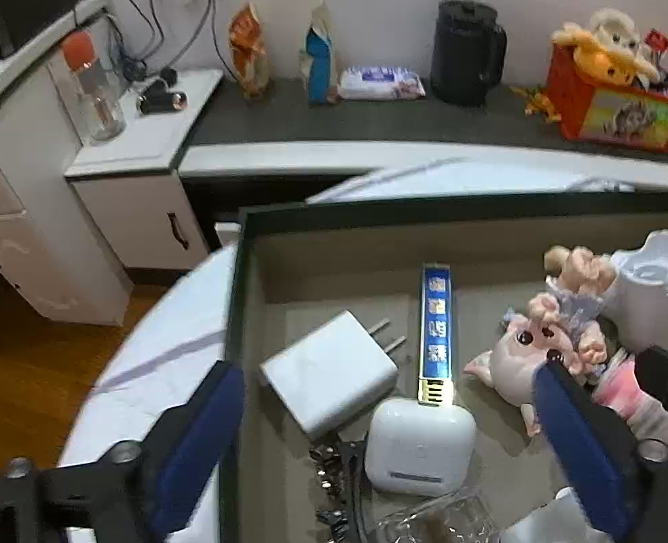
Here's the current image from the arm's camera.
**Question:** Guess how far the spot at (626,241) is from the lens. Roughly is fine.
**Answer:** Roughly 21 cm from the viewpoint.

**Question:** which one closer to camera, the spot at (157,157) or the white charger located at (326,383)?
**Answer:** It's the white charger located at (326,383).

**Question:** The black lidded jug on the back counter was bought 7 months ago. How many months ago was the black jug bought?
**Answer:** The black jug was bought 7 months ago.

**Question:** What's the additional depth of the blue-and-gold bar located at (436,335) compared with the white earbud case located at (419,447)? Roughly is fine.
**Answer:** That's about 3 cm.

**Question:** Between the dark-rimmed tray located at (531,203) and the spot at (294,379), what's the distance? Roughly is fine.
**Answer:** Estimated: 14 cm.

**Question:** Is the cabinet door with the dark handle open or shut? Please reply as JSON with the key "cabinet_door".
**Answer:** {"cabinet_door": "shut"}

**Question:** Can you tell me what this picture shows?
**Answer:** A gripper reaches over a dark-rimmed tray of small items, including a white plug charger, a white case and pink figurines, with a cluttered counter in the background.

